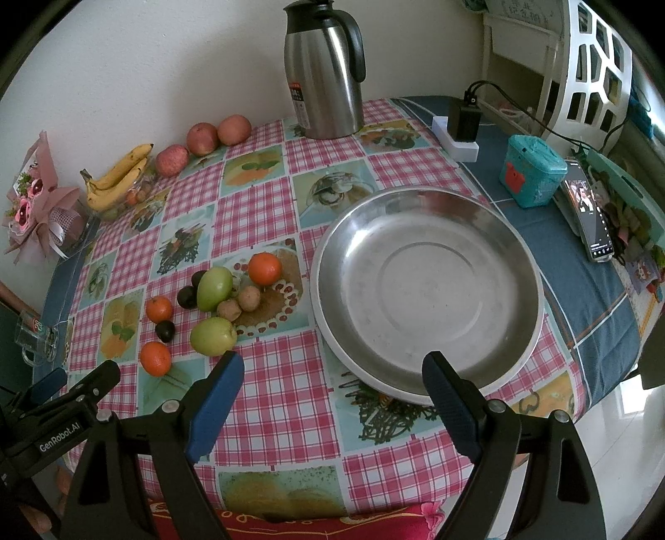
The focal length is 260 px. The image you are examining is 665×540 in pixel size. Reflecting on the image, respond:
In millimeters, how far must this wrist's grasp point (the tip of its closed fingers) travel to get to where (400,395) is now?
81

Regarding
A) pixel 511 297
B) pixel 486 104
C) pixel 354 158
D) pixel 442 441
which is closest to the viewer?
pixel 442 441

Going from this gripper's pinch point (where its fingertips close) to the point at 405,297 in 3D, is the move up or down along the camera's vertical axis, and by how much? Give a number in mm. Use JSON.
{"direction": "up", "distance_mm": 25}

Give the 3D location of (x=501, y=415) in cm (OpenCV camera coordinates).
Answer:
(5.5, 4.2, 6.1)

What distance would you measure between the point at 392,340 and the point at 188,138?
22.10 inches

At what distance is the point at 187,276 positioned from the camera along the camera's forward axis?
0.30 m

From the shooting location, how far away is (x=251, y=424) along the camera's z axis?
0.665 ft

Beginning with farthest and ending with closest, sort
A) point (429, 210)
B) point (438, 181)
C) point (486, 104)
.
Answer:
point (486, 104) → point (438, 181) → point (429, 210)

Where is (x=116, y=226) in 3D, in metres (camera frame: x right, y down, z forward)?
(-0.483, -0.134, 0.410)

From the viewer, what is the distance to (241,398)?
21.8 centimetres

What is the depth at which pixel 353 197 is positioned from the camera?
32.0 cm

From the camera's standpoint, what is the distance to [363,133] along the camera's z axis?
40.2 centimetres

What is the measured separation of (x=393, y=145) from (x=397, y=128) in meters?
0.07

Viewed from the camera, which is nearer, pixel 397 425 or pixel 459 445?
pixel 459 445

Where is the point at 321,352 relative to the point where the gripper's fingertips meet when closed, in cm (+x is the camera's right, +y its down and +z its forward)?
(-1.0, 2.6, 10.2)

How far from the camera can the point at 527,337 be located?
0.577ft

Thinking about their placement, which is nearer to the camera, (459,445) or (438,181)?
(459,445)

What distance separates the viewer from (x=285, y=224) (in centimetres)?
31.4

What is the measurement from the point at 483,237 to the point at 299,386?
253 millimetres

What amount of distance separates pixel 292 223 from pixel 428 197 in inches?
6.69

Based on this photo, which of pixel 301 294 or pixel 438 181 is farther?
pixel 438 181

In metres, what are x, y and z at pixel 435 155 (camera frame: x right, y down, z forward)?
(0.166, -0.207, 0.344)

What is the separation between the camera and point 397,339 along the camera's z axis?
0.23 meters

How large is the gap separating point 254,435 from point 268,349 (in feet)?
0.29

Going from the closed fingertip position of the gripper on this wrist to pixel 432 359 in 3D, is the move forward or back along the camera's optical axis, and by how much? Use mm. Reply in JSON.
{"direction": "back", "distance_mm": 33}

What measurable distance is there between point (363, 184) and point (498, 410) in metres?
0.32

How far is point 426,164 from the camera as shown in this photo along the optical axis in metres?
0.34
